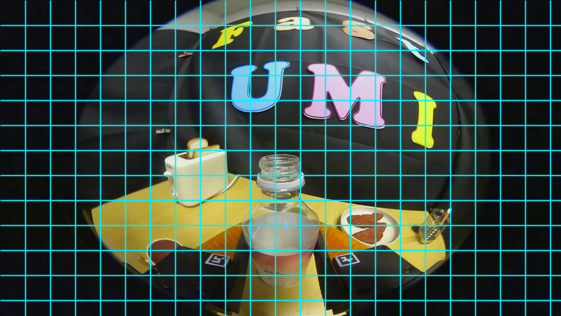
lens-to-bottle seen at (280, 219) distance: 0.090 m
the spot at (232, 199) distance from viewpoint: 0.448 m
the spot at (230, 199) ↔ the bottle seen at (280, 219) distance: 0.410 m
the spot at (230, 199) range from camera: 0.447 m
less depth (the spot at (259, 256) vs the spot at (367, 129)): The spot at (259, 256)
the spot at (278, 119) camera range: 0.584 m
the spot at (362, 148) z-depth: 0.518 m
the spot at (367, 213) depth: 0.393 m
